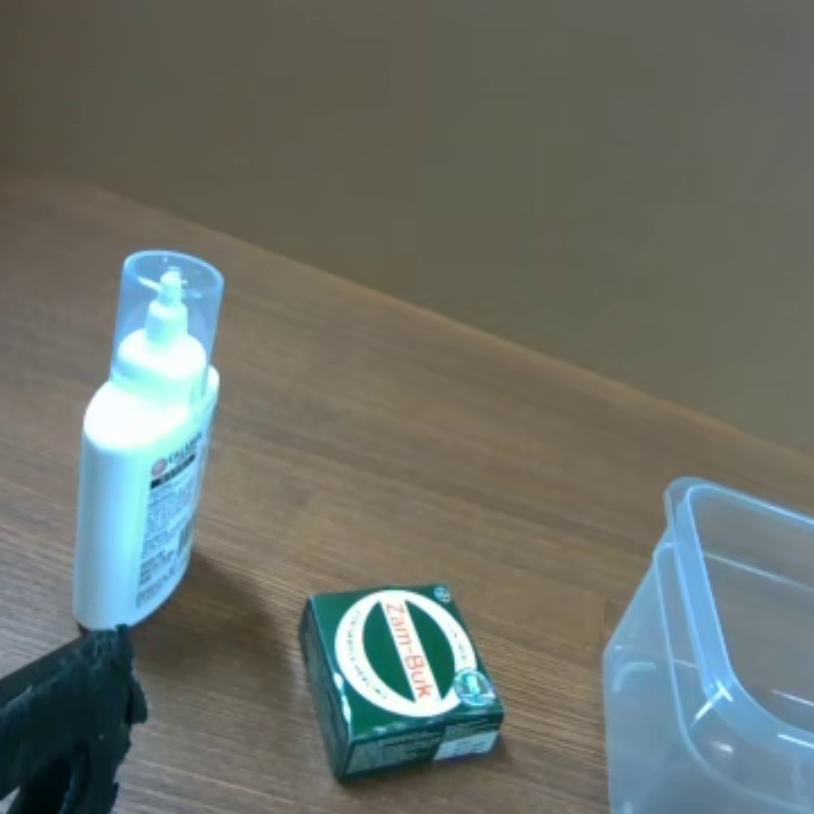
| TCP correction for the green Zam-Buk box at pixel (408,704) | 2.9 centimeters to the left, 13.5 centimeters down |
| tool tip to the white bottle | 17.4 centimeters |
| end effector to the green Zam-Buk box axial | 11.6 centimeters |
